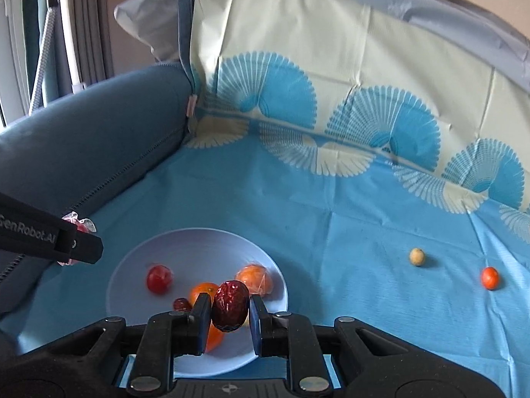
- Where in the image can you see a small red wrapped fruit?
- (158, 279)
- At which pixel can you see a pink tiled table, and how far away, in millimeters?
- I can't see the pink tiled table here.
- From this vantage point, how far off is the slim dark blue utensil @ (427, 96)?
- I don't see a slim dark blue utensil.
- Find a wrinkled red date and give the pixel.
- (230, 304)
